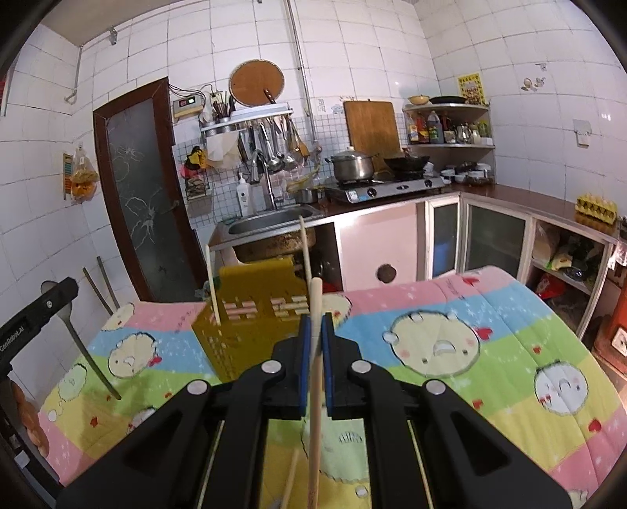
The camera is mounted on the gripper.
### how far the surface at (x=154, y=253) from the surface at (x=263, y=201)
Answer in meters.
~0.886 m

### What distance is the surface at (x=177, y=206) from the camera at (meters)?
~1.406 m

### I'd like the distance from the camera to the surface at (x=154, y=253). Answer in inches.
~57.8 in

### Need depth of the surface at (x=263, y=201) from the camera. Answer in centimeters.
~151.1 cm

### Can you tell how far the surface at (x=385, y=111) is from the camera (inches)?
~61.6 in

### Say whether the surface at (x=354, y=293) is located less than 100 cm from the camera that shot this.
yes

